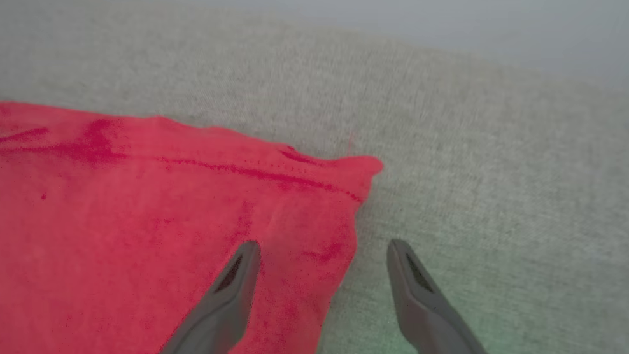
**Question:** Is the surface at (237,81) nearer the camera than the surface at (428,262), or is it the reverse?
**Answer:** The surface at (428,262).

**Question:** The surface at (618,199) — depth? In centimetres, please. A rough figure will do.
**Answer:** 13 cm.

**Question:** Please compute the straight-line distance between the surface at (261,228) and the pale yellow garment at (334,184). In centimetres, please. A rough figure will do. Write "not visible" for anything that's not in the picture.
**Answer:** not visible

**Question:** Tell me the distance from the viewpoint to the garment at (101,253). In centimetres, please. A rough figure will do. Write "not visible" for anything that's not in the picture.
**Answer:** 13 cm.

